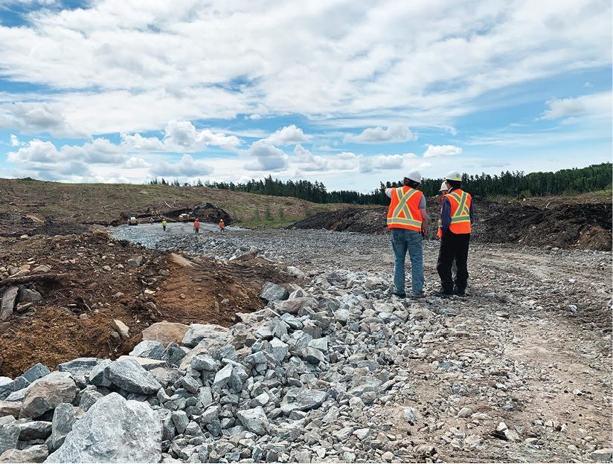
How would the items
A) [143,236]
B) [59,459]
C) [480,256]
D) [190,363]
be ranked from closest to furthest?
1. [59,459]
2. [190,363]
3. [480,256]
4. [143,236]

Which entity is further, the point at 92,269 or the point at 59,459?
the point at 92,269

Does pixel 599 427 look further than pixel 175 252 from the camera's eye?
No

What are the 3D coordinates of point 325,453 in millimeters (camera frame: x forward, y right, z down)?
(3025, 153, 1788)

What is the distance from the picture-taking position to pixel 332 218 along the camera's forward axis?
37.2m

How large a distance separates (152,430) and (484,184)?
71.2 meters

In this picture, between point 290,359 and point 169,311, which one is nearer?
point 290,359

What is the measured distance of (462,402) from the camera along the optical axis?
11.9 ft

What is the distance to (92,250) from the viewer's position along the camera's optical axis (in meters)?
9.45

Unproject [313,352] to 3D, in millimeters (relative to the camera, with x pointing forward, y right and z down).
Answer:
(4688, 88, 1513)

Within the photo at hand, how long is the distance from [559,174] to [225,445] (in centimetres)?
8327

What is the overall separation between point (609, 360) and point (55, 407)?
230 inches

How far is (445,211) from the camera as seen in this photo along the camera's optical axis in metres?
7.13

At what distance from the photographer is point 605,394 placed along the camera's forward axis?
11.9 ft

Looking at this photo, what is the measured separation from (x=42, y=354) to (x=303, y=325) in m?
3.35

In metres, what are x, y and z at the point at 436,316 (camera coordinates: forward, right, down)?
(6.19, 2.15, 1.40)

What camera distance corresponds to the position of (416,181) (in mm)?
6980

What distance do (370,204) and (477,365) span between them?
3026 inches

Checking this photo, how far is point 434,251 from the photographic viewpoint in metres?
14.6

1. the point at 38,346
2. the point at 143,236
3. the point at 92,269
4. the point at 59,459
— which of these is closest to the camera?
the point at 59,459

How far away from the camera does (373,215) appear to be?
106ft

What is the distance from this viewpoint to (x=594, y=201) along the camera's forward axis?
1070 inches

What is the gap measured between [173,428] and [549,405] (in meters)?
3.44
